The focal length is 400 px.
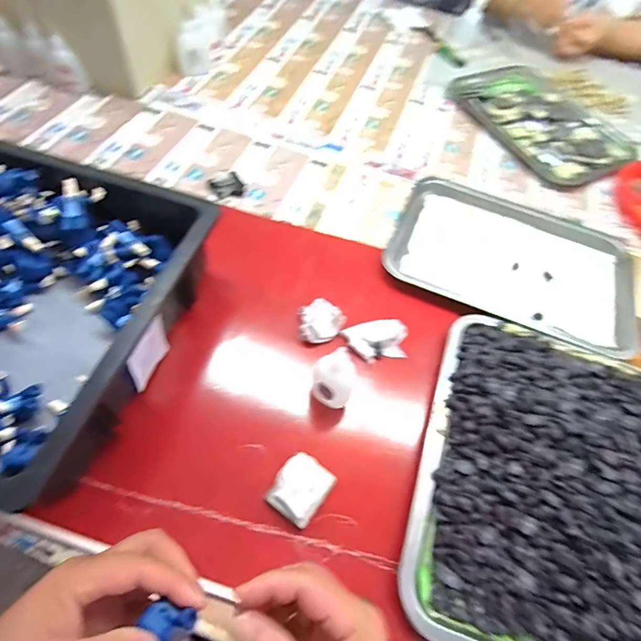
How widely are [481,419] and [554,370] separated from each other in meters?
0.10

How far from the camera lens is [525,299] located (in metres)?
0.51

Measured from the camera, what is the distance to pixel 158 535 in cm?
27.4

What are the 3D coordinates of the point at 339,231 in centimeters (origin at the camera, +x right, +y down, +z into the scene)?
(2.6, -12.2, 55.0)

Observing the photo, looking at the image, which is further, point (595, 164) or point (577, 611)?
point (595, 164)

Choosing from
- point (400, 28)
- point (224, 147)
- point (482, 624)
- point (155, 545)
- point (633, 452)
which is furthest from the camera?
point (400, 28)

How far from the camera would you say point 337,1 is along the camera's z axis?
0.93 meters

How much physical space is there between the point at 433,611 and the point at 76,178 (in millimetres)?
527

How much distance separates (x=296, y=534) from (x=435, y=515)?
0.12 meters

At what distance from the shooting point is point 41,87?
0.70 meters

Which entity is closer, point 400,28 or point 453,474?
point 453,474

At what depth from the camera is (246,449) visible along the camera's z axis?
0.37 meters

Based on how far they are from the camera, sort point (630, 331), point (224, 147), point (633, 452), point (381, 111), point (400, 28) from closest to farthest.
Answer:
1. point (633, 452)
2. point (630, 331)
3. point (224, 147)
4. point (381, 111)
5. point (400, 28)

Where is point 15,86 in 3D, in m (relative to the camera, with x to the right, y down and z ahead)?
(-0.517, -0.398, 0.679)

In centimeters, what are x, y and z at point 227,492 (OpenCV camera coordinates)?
(-8.2, 15.3, 35.5)

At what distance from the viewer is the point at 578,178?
649mm

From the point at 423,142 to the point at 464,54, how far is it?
1.122 ft

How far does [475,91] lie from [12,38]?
0.79 metres

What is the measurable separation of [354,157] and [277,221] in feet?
0.65

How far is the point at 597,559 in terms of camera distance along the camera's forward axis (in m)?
0.32

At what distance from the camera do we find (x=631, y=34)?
0.87m

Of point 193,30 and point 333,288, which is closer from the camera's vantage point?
point 333,288

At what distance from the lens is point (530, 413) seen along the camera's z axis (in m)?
0.38
